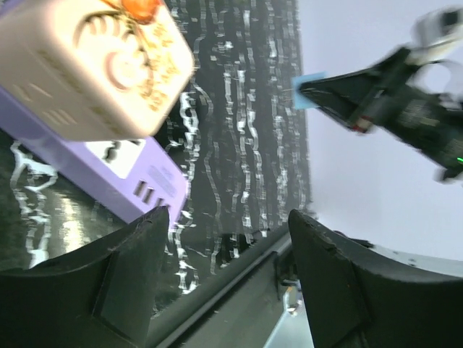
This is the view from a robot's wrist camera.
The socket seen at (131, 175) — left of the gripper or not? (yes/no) yes
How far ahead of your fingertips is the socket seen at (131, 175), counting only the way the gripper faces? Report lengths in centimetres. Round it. Still 4 cm.
